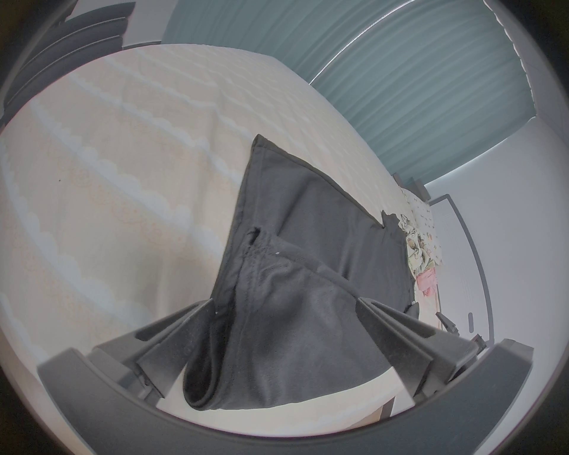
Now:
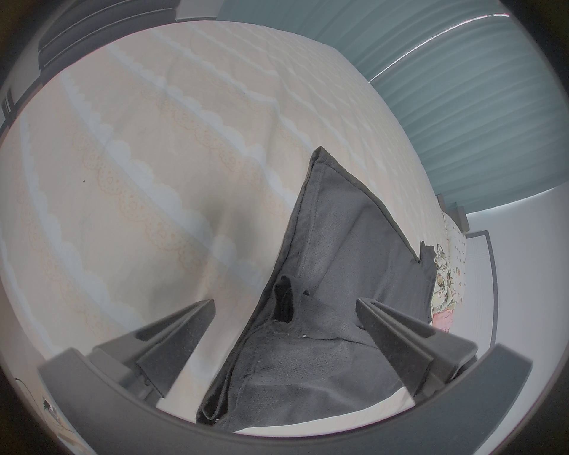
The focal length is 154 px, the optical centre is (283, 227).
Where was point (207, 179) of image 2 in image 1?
[161, 166]
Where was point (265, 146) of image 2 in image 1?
[209, 139]
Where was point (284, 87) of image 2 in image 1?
[223, 94]
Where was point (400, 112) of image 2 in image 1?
[342, 105]
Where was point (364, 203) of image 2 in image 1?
[308, 176]
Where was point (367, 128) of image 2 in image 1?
[306, 120]
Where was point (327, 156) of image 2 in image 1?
[265, 141]
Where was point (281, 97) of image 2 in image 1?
[220, 102]
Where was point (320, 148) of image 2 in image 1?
[258, 136]
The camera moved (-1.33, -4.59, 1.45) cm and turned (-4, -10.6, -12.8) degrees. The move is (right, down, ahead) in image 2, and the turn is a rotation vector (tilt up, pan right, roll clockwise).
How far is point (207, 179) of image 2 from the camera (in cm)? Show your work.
Same point in image 1: (161, 166)
Lens distortion: too large to triangulate
Depth ~ 10.6 cm
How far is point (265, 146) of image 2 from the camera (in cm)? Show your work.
Same point in image 1: (209, 139)
Lens distortion: too large to triangulate
Depth ~ 13.9 cm
